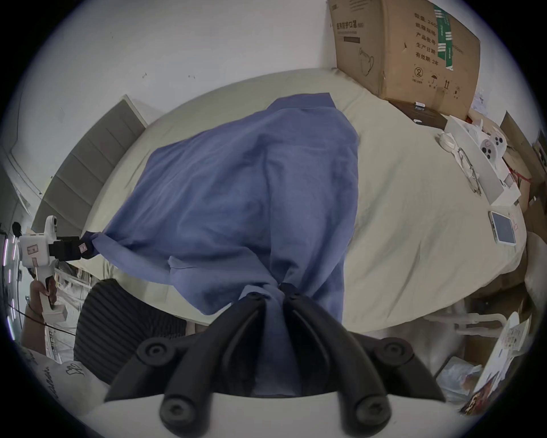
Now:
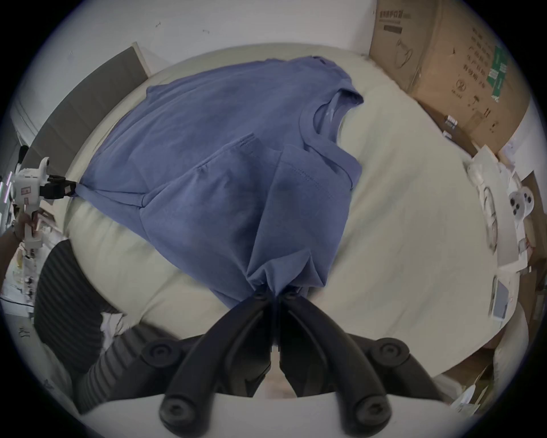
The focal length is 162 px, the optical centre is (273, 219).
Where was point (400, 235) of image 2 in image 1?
[400, 200]
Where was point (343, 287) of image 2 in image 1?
[379, 235]
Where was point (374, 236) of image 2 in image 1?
[385, 204]
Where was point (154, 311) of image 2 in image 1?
hidden
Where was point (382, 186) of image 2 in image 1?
[381, 176]
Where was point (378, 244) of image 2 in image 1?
[389, 208]
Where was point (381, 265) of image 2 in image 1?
[395, 219]
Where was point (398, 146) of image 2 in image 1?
[383, 147]
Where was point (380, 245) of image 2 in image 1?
[390, 208]
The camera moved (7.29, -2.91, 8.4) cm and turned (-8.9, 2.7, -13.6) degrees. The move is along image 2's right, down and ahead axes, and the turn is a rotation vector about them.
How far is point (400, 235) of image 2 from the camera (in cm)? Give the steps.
Same point in image 1: (400, 200)
Lens distortion: too large to triangulate
Estimated depth ≈ 12.1 cm
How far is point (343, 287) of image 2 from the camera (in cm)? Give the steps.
Same point in image 1: (379, 235)
Lens distortion: too large to triangulate
Estimated depth ≈ 11.1 cm
